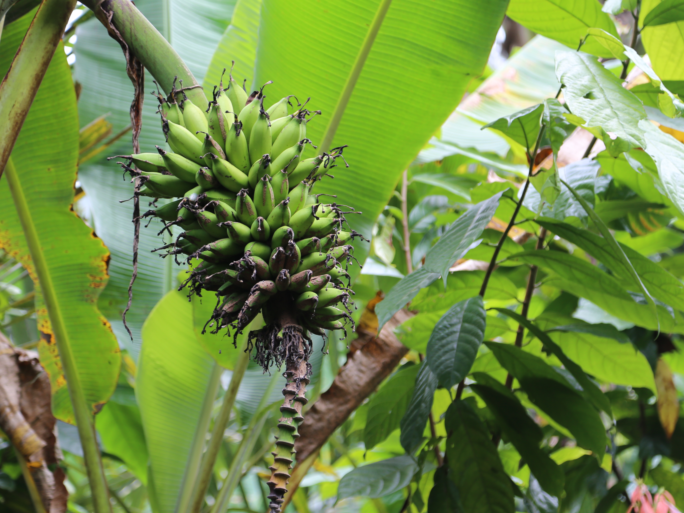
Input: how big is the banana bunch lengthwise
A: 17.3 in
B: 30.9 in
C: 55.4 in
Output: A: 17.3 in
Input: Is the banana bunch's width under 7 in?
A: No
B: Yes
Output: A: No
